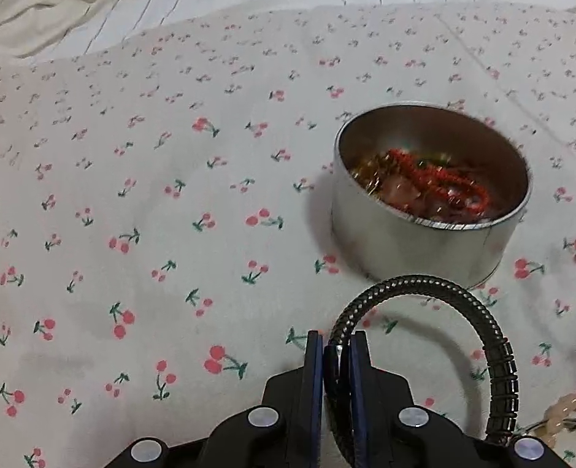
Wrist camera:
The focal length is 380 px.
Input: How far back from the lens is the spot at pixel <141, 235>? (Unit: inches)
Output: Around 7.8 inches.
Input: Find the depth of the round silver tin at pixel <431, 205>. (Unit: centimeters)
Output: Around 18.1 centimeters.
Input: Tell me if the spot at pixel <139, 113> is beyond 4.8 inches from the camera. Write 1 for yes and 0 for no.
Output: 1
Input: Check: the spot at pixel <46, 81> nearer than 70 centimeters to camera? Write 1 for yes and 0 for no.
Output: 1
